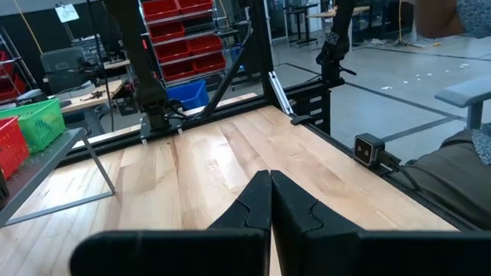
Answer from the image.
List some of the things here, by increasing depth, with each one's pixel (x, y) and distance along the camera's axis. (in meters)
- red plastic basket: [14, 150]; 0.327 m
- gray metal stand: [36, 168]; 0.334 m
- green plastic basket: [40, 123]; 0.385 m
- small black camera: [367, 148]; 0.431 m
- blue plastic bin: [192, 95]; 2.148 m
- red plastic bin: [159, 33]; 3.469 m
- red plastic bin: [169, 52]; 3.566 m
- metal storage rack: [198, 31]; 3.574 m
- red plastic bin: [210, 43]; 3.649 m
- red plastic bin: [185, 69]; 3.681 m
- red plastic bin: [212, 62]; 3.737 m

